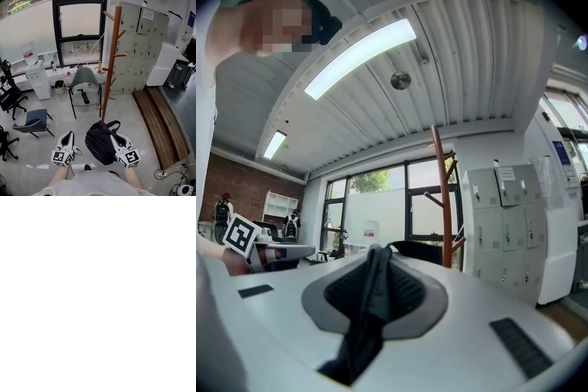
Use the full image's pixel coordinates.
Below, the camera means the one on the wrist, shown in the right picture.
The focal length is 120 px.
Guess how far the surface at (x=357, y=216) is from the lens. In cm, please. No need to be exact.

It's about 269 cm away.

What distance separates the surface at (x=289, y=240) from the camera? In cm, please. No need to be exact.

The camera is 225 cm from the surface at (x=289, y=240).

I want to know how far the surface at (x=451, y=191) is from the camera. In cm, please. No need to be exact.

Roughly 195 cm from the viewpoint.

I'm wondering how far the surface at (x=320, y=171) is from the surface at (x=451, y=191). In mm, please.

Close to 3642 mm.

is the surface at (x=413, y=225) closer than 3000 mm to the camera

Yep.

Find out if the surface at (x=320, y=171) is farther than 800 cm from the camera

Nope.

